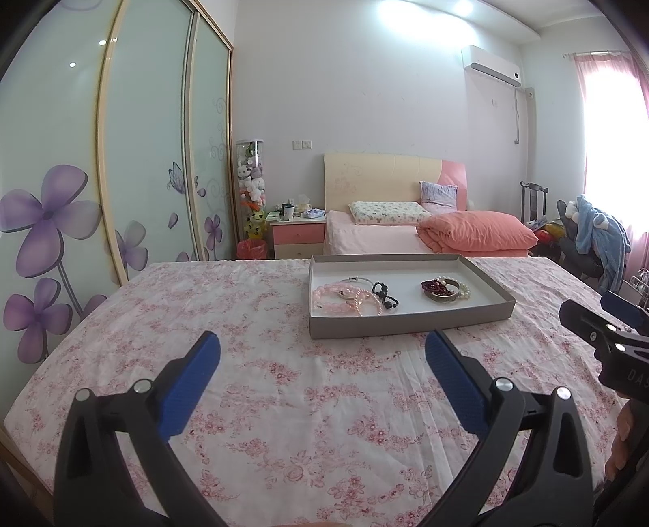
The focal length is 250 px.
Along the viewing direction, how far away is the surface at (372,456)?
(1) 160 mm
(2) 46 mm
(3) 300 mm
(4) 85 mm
1
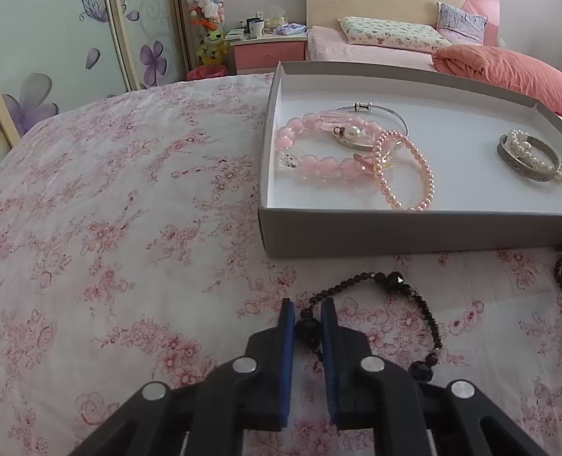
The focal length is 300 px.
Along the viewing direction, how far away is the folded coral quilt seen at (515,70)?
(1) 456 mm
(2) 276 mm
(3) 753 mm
3
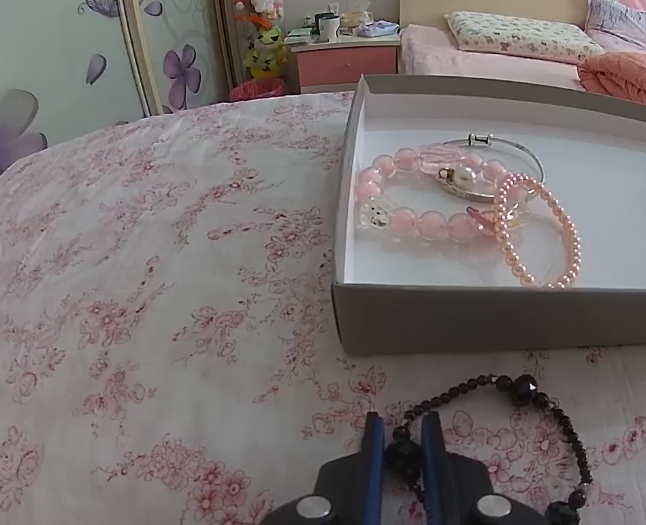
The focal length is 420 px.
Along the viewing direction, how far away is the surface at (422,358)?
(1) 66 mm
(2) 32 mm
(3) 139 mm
3
